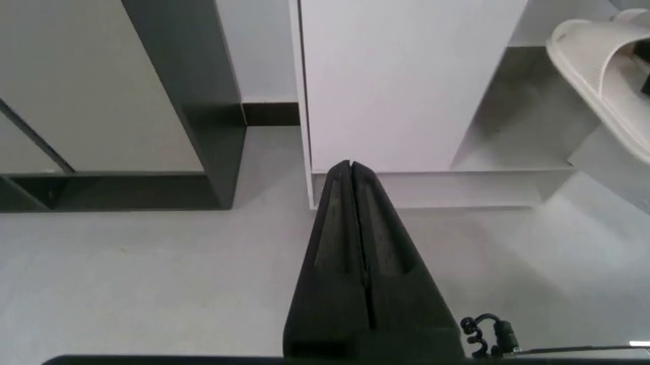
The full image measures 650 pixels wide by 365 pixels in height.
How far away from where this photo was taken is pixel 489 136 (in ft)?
1.95

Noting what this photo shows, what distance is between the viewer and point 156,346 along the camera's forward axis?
0.54 metres

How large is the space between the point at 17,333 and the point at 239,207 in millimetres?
417

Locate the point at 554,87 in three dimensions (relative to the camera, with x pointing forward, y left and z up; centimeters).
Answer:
(59.4, -41.7, 18.2)

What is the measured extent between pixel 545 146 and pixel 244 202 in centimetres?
57.7

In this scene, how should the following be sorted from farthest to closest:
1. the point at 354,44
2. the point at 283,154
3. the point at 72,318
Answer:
the point at 283,154 > the point at 72,318 > the point at 354,44

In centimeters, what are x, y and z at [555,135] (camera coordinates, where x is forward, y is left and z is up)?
(58.5, -41.1, 9.4)

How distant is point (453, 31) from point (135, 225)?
655 mm

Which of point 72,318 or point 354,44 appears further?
point 72,318

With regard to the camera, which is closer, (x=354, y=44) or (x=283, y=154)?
(x=354, y=44)

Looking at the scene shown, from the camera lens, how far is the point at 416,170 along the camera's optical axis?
563 mm

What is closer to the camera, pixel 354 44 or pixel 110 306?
pixel 354 44

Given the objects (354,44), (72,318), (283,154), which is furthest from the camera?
(283,154)

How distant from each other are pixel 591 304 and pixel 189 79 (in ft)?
2.49

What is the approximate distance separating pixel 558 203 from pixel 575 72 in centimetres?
37.5

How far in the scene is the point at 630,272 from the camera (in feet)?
1.96

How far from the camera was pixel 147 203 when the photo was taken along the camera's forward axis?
681mm

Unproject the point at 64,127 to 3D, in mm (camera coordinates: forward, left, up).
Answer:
(486, 382, 90)

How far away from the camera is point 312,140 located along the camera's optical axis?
51.0cm

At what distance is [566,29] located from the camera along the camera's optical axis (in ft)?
1.35

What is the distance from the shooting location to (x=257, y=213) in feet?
2.24

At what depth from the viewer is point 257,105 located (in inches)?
30.76

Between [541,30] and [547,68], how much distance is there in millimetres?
206
